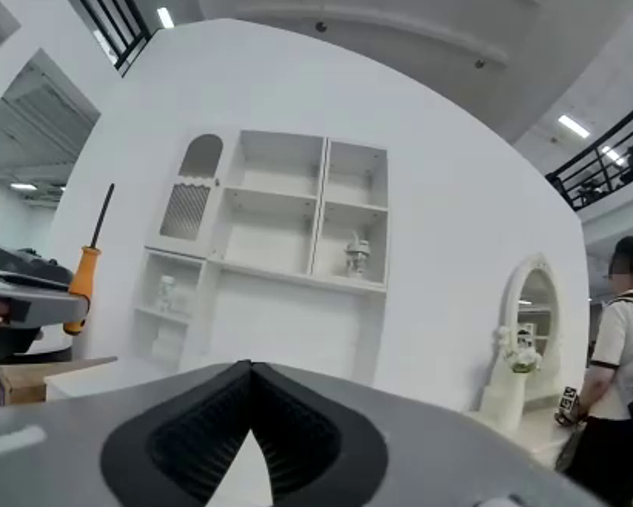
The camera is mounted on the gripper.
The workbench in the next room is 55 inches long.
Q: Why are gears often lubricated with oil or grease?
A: Lubrication reduces friction and wear between the teeth as they turn.
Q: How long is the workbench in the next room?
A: 55 inches.
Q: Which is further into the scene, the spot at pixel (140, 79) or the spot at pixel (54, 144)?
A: The spot at pixel (54, 144).
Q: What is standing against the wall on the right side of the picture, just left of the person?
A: It is a white dressing table with an arched mirror.
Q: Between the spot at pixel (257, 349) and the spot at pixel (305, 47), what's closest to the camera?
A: The spot at pixel (257, 349).
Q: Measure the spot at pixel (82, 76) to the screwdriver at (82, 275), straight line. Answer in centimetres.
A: 213.9 cm.
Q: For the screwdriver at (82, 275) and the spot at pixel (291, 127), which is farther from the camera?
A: The spot at pixel (291, 127).
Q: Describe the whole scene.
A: A wide-angle view shows a bright white room with a tall, mostly empty shelving unit against the wall. A person stands at the right edge, a tool is held up on the left, and dark gripper parts fill the bottom of the frame. Railings and ceiling lights can be seen above.
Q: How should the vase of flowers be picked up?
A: Gently, by the vase's body, keeping it upright.
